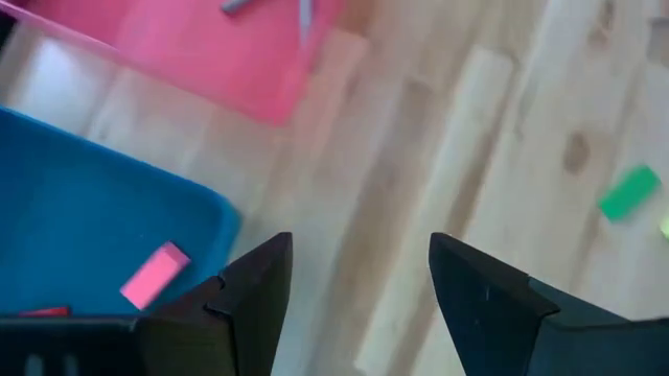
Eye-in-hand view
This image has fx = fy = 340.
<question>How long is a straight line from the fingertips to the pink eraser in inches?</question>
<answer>8.3 inches</answer>
